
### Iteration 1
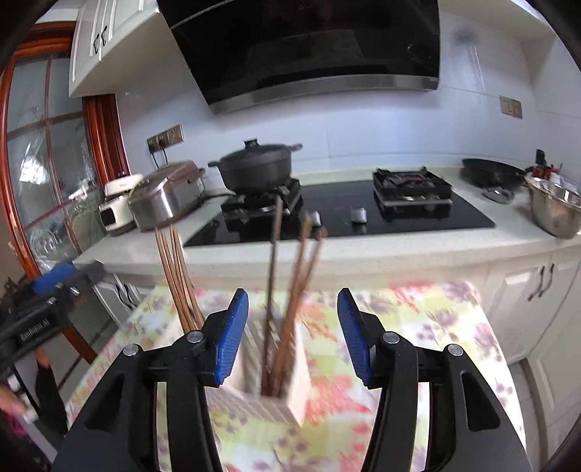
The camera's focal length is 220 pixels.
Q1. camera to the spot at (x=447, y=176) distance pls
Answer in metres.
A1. approximately 0.750 m


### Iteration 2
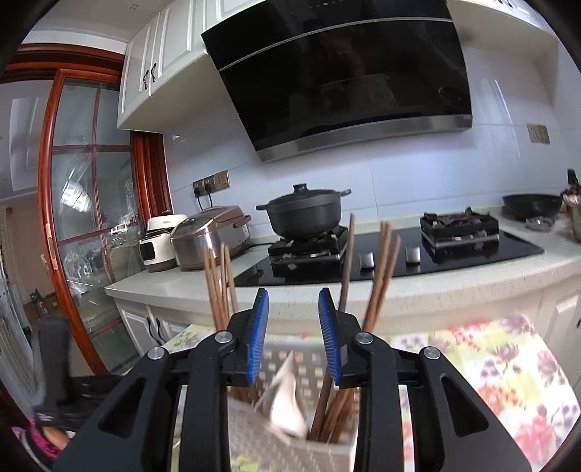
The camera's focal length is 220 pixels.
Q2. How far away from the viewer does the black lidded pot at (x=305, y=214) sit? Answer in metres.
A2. approximately 0.604 m

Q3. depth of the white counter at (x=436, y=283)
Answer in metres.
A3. approximately 0.328 m

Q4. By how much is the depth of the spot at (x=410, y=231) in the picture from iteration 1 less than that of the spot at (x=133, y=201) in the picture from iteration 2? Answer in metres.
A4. 0.738 m

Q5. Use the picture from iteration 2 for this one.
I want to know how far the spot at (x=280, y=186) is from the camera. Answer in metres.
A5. approximately 1.002 m


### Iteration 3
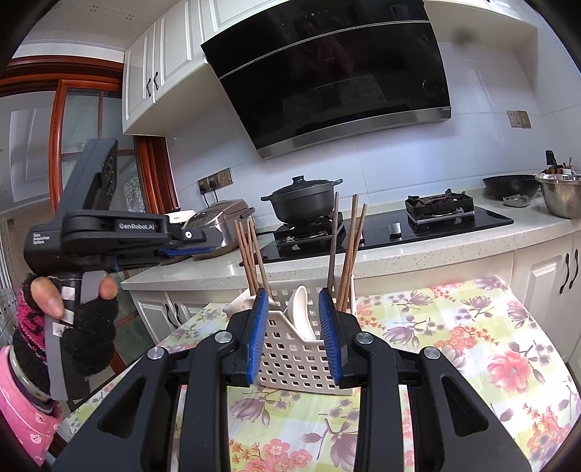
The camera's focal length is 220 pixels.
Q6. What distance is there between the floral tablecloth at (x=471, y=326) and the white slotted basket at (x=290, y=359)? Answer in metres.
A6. approximately 0.303 m

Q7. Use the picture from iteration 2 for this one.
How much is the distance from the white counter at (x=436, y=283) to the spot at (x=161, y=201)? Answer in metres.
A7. approximately 1.444 m

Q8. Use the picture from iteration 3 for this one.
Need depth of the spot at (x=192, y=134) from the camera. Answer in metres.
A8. approximately 1.202 m

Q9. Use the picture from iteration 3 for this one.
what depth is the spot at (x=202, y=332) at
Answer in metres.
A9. approximately 0.498 m

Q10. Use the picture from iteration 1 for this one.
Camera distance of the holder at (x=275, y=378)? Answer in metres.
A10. approximately 0.203 m

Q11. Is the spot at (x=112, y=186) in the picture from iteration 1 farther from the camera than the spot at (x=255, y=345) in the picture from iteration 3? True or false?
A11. true

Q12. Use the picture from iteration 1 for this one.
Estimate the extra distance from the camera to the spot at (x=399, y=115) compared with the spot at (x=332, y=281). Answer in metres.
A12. approximately 0.294 m

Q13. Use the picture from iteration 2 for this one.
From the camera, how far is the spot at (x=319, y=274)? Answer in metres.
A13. approximately 0.509 m

